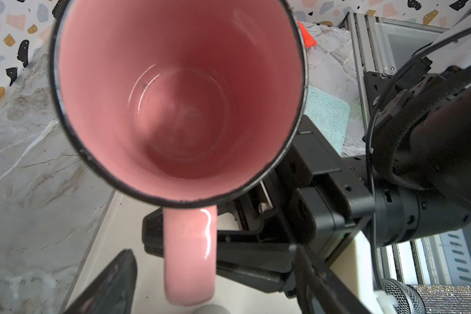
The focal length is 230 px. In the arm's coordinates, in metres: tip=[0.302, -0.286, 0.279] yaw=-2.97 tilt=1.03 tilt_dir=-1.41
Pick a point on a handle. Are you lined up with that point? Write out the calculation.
Handle: pixel (190, 225)
Going straight down, the gripper lands at: (214, 264)
Error right in the image ≈ -0.009 m
Error up in the image ≈ 0.011 m
Image right, in the arm's axes = (cos(yaw), sin(yaw)) = (cos(-2.97), sin(-2.97)) = (-0.985, -0.171)
Image up, in the arm's axes = (-sin(yaw), cos(yaw)) = (0.171, -0.985)
Move = error right · image right + error up · image up = -0.009 · (-0.985, -0.171) + 0.011 · (0.171, -0.985) = (0.011, -0.009) m
Target = tip + move = (0.302, -0.286) + (0.011, -0.009) = (0.313, -0.295) m
Length of the move = √(0.011² + (-0.009)²) = 0.014 m
Lined up (within 0.02 m)? 0.014 < 0.02, so yes
